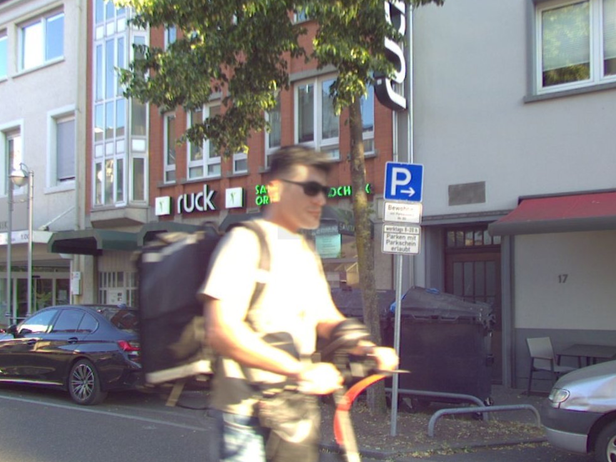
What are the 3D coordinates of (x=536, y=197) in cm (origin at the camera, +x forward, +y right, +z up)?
(983, 359, 50)

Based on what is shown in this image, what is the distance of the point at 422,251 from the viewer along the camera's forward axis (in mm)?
6719

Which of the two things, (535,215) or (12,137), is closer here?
(535,215)

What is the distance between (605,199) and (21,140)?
15539 millimetres

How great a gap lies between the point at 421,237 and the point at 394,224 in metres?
0.33

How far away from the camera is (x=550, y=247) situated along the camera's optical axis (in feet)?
32.2

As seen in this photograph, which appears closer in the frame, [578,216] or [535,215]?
[578,216]

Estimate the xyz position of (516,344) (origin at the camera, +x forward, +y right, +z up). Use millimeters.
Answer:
(9933, 3364, -1774)

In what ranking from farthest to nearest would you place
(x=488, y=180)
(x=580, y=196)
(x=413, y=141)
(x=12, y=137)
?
(x=12, y=137) > (x=413, y=141) > (x=488, y=180) > (x=580, y=196)

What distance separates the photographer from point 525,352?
9880 millimetres

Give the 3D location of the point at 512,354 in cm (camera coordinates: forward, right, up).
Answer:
(993, 331, -193)

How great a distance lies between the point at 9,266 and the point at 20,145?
3431 mm

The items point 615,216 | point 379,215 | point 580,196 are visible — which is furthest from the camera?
point 580,196

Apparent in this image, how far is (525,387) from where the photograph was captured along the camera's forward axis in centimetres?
981

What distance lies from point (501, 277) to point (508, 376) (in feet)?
5.25

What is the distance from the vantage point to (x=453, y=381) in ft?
25.3

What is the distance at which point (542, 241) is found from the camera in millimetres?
9879

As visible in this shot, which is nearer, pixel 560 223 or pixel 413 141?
pixel 560 223

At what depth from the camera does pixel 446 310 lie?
794 cm

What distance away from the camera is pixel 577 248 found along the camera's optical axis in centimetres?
959

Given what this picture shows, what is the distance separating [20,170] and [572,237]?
49.1 ft

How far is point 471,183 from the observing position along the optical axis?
34.9 feet

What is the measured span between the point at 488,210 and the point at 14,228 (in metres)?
11.7
